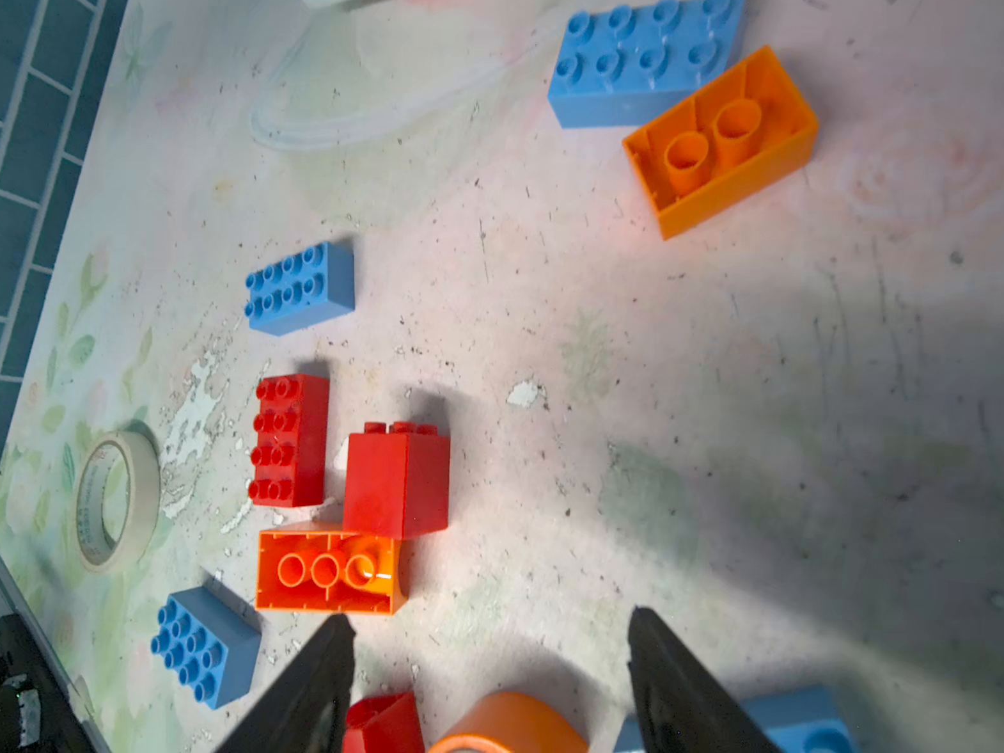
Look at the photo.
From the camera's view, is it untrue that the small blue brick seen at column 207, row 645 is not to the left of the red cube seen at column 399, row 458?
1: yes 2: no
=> 1
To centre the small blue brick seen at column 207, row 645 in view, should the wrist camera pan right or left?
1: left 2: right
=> 1
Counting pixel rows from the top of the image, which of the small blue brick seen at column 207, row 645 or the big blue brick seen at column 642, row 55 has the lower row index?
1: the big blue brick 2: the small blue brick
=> 1
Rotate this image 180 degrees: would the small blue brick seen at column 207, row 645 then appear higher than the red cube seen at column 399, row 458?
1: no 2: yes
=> 2
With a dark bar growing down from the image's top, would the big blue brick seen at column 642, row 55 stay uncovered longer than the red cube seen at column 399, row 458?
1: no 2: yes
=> 1
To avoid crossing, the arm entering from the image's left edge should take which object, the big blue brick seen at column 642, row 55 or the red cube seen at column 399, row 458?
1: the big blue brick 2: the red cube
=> 2
